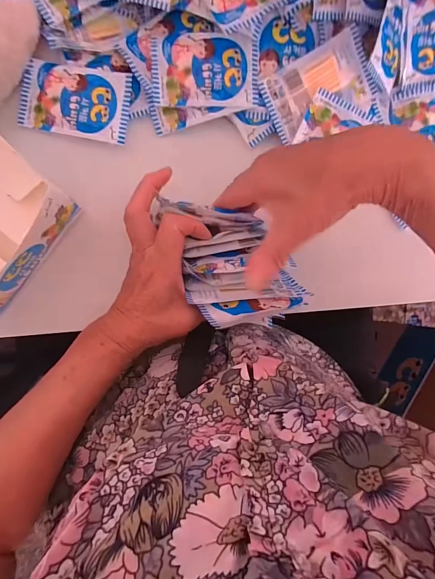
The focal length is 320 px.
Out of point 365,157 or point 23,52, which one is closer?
point 365,157

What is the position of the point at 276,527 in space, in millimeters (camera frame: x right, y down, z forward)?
(30, 121, 164)

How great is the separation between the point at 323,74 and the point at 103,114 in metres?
0.217

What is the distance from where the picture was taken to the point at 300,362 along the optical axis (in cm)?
32.5

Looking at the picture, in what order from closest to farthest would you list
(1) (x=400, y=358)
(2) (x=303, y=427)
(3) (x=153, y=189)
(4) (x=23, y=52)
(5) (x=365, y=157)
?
(5) (x=365, y=157)
(2) (x=303, y=427)
(3) (x=153, y=189)
(4) (x=23, y=52)
(1) (x=400, y=358)

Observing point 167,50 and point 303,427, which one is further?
point 167,50

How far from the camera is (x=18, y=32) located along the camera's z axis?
0.288m

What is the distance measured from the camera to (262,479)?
18.8 centimetres

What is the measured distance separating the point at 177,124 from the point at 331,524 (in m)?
0.346

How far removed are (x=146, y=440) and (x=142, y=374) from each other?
10.6 centimetres

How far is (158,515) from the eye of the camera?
167 millimetres

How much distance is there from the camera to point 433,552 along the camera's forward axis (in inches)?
6.11

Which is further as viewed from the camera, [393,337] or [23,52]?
[393,337]

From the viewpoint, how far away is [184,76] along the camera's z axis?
310 mm

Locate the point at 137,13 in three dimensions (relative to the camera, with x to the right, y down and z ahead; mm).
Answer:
(-79, -271, 319)

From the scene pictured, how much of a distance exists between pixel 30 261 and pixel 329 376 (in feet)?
1.176

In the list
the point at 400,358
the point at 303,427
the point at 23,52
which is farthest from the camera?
the point at 400,358

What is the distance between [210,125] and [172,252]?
0.530 feet

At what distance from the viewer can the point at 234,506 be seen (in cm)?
17.7

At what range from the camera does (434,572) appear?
0.151 meters

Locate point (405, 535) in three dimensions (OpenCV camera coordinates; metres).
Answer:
(0.096, 0.126, 0.164)

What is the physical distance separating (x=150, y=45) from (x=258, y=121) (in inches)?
4.91

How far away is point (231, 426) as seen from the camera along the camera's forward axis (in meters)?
0.221
